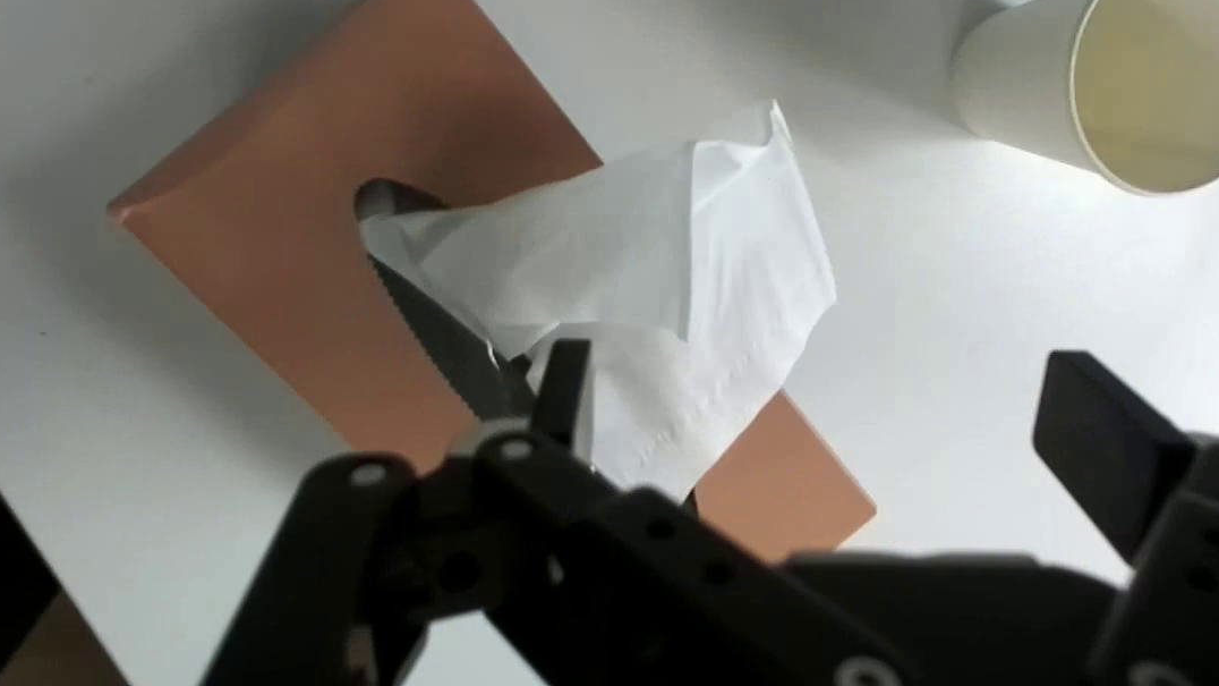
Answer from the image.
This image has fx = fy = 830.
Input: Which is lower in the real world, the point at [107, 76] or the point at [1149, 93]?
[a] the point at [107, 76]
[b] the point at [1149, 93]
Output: [a] the point at [107, 76]
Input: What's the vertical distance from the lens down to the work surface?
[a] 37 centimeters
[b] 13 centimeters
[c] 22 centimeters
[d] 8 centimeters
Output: [a] 37 centimeters
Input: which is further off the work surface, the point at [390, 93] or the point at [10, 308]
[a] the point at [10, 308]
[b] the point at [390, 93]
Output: [b] the point at [390, 93]
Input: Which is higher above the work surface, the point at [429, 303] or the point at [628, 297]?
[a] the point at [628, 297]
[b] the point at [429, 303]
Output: [a] the point at [628, 297]
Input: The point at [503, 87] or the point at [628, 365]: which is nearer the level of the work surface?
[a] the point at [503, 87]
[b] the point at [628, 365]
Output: [a] the point at [503, 87]
